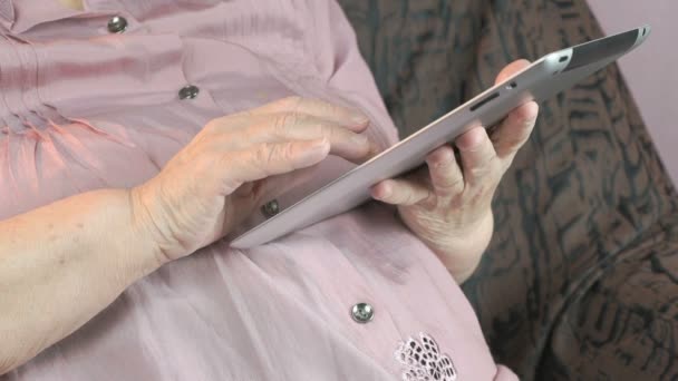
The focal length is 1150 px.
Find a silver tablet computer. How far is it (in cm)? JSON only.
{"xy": [445, 133], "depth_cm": 69.9}
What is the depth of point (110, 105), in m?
0.85
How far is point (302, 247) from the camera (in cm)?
78.8
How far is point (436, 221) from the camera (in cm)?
84.7
